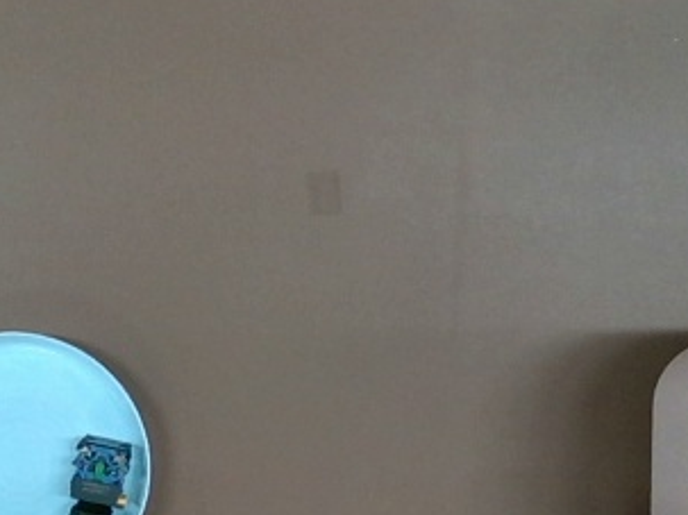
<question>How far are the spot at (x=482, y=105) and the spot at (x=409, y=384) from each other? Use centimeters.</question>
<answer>19.8 centimeters.</answer>
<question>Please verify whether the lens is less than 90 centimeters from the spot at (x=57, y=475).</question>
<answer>Yes.</answer>
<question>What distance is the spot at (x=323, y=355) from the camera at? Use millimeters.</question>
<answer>606 millimeters.</answer>
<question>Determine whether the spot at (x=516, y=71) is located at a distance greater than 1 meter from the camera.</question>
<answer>No.</answer>
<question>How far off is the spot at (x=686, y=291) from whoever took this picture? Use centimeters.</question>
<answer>63.1 centimeters.</answer>
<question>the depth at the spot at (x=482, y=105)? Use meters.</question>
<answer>0.621 meters.</answer>
